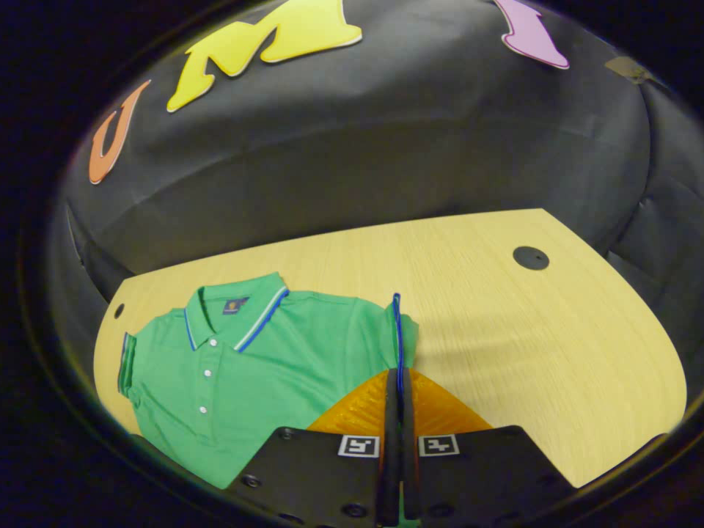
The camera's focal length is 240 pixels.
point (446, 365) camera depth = 17.6 cm.
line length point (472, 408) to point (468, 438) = 11.8 cm.
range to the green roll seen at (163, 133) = Not in view.
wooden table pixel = (550, 345)
